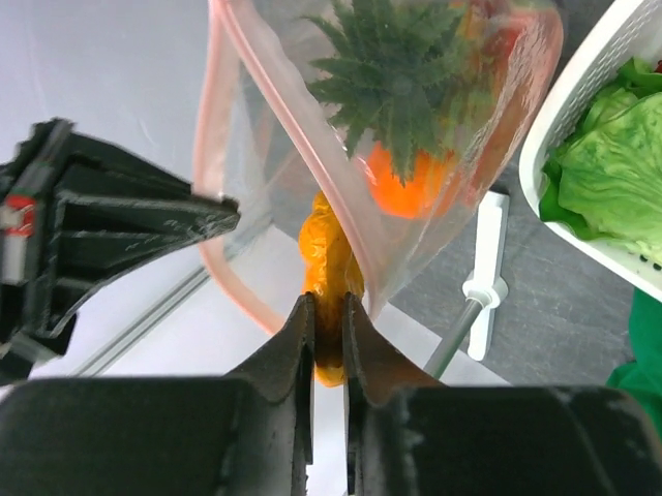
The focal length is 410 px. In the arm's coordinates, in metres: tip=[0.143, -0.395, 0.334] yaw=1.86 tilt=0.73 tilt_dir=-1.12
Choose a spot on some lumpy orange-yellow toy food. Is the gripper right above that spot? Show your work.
Lumpy orange-yellow toy food: at (329, 258)
Where the gripper would land: (356, 275)
Error right in the picture ≈ -0.006 m
Error up in the picture ≈ 0.014 m
Picture right, in the arm's axes = (cos(yaw), sin(yaw)) = (cos(1.86), sin(1.86)) = (-0.285, 0.958)
Picture up, in the arm's axes = (-sin(yaw), cos(yaw)) = (-0.958, -0.285)
Move = error right × picture right + error up × picture up = -0.006 × (-0.285, 0.958) + 0.014 × (-0.958, -0.285) = (-0.012, -0.010) m
New position = tip + move = (0.143, -0.395) + (-0.012, -0.010) = (0.131, -0.405) m
Distance to move = √((-0.012)² + (-0.010)²) = 0.016 m
Lined up (within 0.02 m)? 0.016 < 0.02, so yes
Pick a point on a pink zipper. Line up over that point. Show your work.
Pink zipper: at (271, 103)
Where the gripper would land: (356, 275)
Error right in the picture ≈ -0.046 m
Error up in the picture ≈ 0.050 m
Picture right, in the arm's axes = (cos(yaw), sin(yaw)) = (cos(1.86), sin(1.86)) = (-0.285, 0.958)
Picture up, in the arm's axes = (-sin(yaw), cos(yaw)) = (-0.958, -0.285)
Move = error right × picture right + error up × picture up = -0.046 × (-0.285, 0.958) + 0.050 × (-0.958, -0.285) = (-0.035, -0.058) m
New position = tip + move = (0.143, -0.395) + (-0.035, -0.058) = (0.108, -0.453) m
Distance to move = √((-0.035)² + (-0.058)²) = 0.068 m
Lined up already (within 0.02 m)? 0.068 ≥ 0.02, so no
